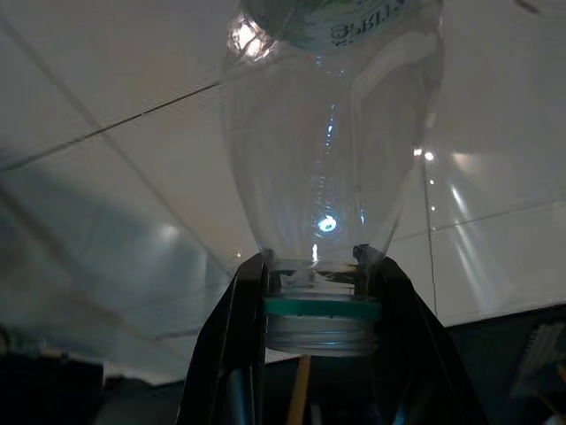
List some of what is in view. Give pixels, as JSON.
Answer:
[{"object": "green collar ring", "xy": [323, 308]}]

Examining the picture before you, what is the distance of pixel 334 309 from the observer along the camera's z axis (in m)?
0.084

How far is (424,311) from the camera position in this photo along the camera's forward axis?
0.266 feet

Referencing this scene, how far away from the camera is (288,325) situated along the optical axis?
8.7 cm

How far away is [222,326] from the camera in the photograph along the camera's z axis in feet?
0.244
